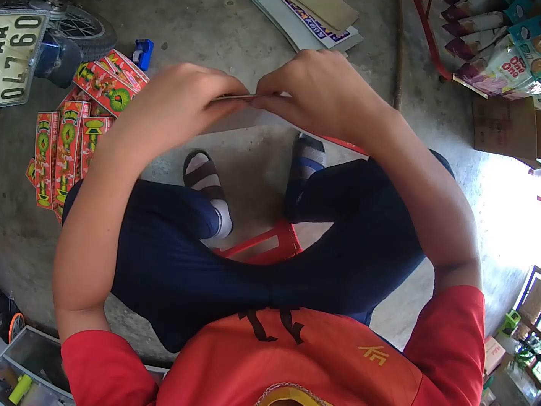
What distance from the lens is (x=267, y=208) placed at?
74.0 centimetres

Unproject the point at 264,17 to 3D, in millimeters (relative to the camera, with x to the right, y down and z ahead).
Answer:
(2, -579, 568)

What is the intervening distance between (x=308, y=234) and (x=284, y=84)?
0.602 metres

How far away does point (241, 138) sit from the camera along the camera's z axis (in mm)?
668

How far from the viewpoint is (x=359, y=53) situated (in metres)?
0.643

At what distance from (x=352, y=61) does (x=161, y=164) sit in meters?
0.712

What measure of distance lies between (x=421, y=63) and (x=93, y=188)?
3.418ft

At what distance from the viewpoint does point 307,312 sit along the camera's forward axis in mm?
299

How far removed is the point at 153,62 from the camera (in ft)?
1.847

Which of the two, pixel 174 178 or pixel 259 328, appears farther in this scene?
pixel 174 178

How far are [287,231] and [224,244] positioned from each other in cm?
21.6

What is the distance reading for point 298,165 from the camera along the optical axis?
0.656m

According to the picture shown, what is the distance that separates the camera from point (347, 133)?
0.202m

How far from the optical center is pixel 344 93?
0.183 metres

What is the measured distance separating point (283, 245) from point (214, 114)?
0.457 metres

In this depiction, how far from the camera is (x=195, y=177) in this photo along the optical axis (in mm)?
661

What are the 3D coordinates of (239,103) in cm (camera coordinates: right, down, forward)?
(-3.3, -11.0, 24.3)

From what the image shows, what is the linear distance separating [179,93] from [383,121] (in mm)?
178

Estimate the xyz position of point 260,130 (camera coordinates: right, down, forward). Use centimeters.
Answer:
(-2.7, -21.0, 66.3)
